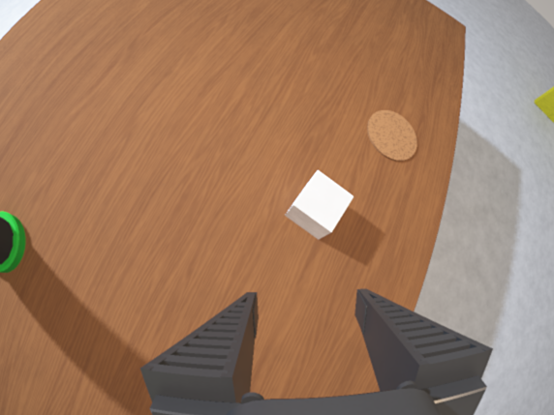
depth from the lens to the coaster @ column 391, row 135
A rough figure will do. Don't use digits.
Four hundred sixty-five millimetres.
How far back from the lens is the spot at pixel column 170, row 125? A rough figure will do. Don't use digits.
Four hundred twelve millimetres.
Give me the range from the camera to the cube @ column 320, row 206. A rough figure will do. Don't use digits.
Three hundred fifty-five millimetres.
